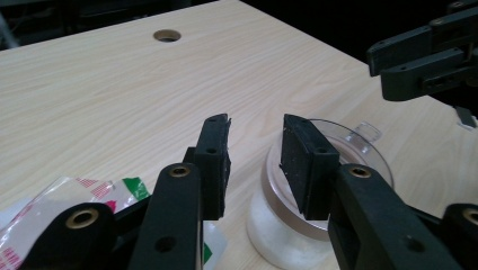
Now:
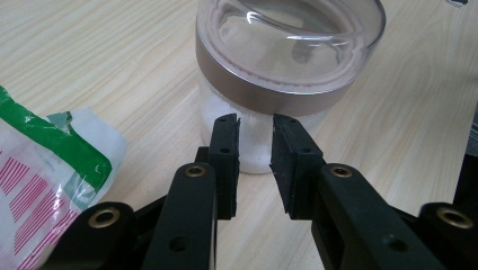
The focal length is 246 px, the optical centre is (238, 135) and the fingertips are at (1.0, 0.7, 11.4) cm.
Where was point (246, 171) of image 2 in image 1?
[276, 264]
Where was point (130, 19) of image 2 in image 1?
[201, 116]
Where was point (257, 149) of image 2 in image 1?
[288, 250]
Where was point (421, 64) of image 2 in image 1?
[435, 179]
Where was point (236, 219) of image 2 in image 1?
out of view
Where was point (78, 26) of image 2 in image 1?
[163, 118]
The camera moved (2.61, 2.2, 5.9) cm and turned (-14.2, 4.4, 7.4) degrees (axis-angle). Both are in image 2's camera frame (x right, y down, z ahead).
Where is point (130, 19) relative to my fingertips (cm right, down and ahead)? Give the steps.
Same point in image 1: (201, 116)
Lens distortion: small
With the camera's turn undone = (201, 116) rotated by (14.2, -4.4, -7.4) degrees = (173, 58)
Shift in x = 173 - 130 = 43 px
Pixels from centre = 173 - 238 = -65 px
Depth = (focal length · move right - pixels from centre · move ahead) / shift = (246 · 2.61 - (-65) · 5.9) / 43 = (642.06 - (-383.5)) / 43 = 1025.56 / 43 = 23.9 cm
Right of the camera ≈ -10.7 cm
Down from the camera ≈ -11.4 cm
Offset = (right, down, depth) - fingertips = (-10.7, -11.4, 23.9) - (1.0, 0.7, 11.4) = (-11.7, -12.1, 12.5) cm
Would closing now pinch that exact spot? no
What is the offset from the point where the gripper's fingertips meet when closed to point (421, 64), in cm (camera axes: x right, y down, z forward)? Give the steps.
Same point in image 1: (435, 179)
Lens distortion: small
With the camera's turn undone = (435, 179) rotated by (14.2, -4.4, -7.4) degrees = (406, 94)
Shift in y = 94 - 64 = 30 px
Pixels from centre = 94 - 135 = -41 px
Depth = (focal length · move down - pixels from centre · move ahead) / shift = (246 · 2.2 - (-41) · 5.9) / 30 = (541.2 - (-241.9)) / 30 = 783.1 / 30 = 26.1 cm
Right of the camera ≈ 19.6 cm
Down from the camera ≈ -7.6 cm
Offset = (right, down, depth) - fingertips = (19.6, -7.6, 26.1) - (1.0, 0.7, 11.4) = (18.6, -8.3, 14.7) cm
Would closing now pinch that exact spot? no
